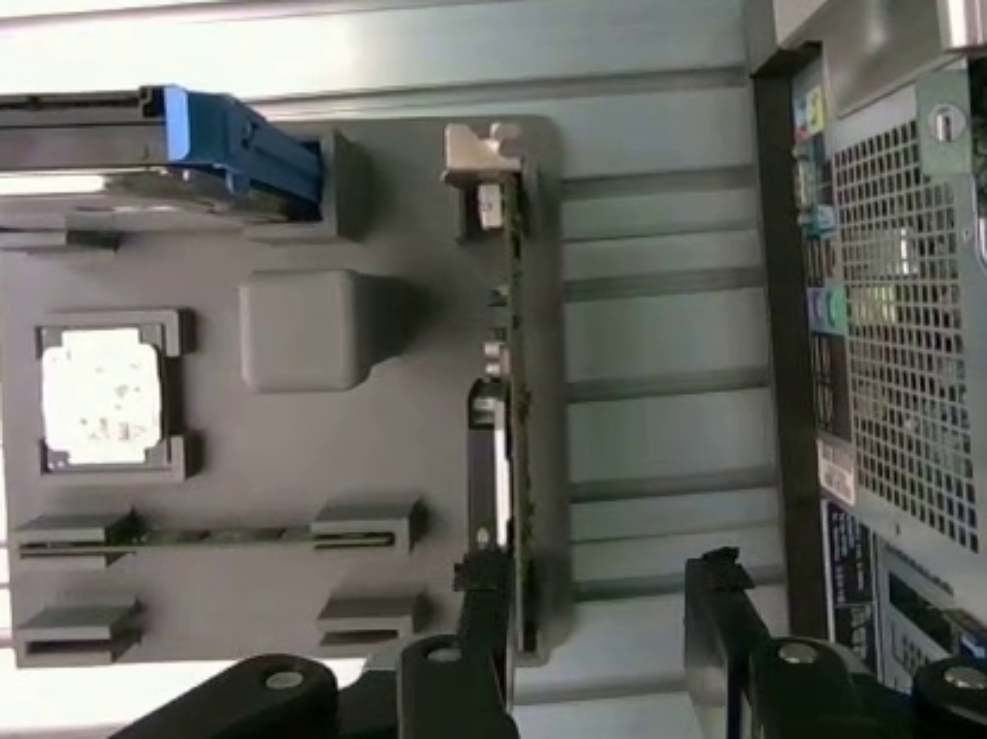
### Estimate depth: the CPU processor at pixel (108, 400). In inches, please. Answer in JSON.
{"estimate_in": 13.6}

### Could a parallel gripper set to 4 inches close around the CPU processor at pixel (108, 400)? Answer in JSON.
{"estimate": true}

